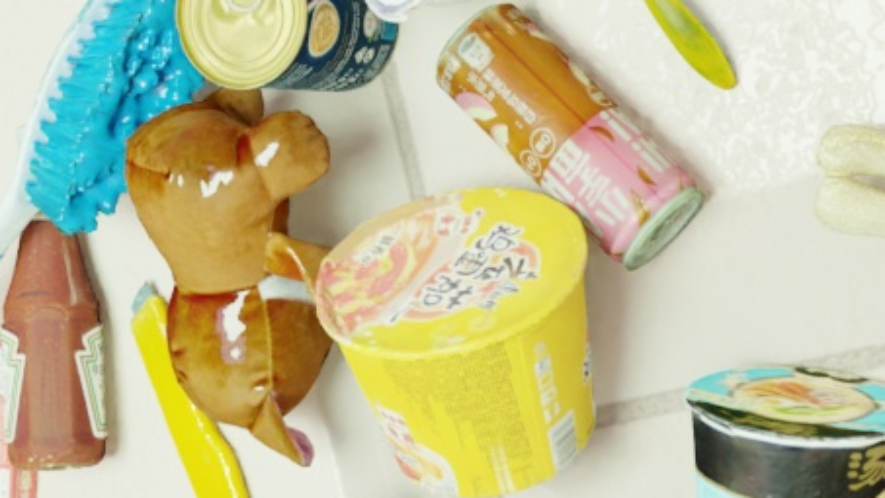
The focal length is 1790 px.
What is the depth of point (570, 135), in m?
0.885
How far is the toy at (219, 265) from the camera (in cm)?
97.1
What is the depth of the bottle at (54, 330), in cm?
106.9
